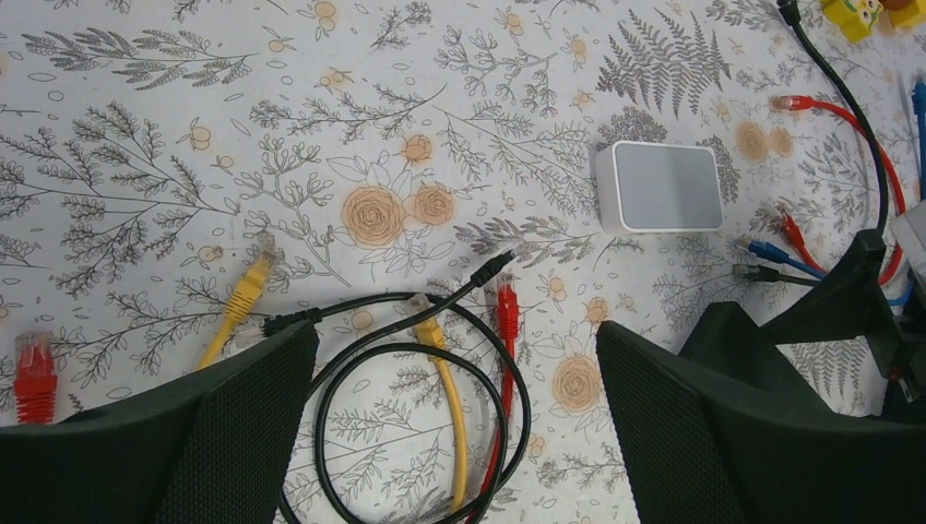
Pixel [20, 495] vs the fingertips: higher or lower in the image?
lower
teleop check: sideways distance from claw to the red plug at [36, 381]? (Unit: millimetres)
left: 201 mm
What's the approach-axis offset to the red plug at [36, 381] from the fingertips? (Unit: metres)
around 0.018 m
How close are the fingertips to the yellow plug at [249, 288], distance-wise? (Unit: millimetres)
around 158 mm
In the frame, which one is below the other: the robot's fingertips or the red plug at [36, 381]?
the red plug at [36, 381]
